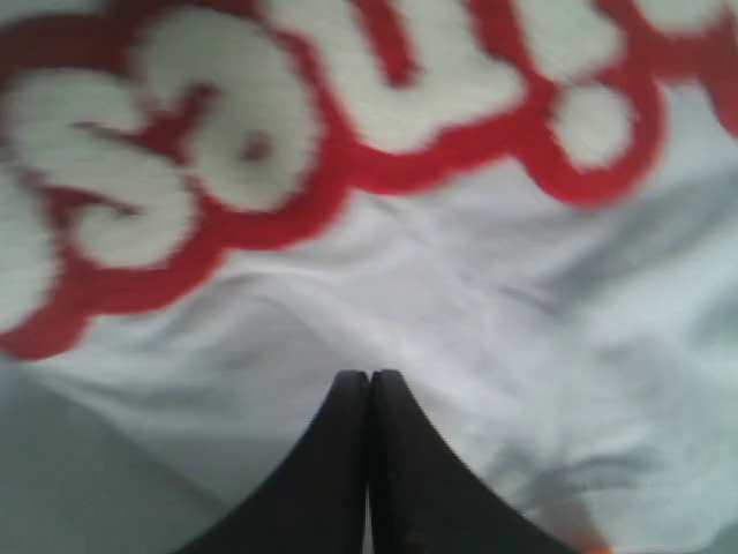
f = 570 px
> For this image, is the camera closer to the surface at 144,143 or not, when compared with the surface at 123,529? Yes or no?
Yes
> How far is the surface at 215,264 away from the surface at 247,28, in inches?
2.3 in
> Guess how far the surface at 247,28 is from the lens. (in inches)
5.1 in
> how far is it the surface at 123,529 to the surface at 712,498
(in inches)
6.9 in
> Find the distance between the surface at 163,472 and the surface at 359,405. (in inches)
3.6 in
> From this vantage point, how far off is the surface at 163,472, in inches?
6.4 in
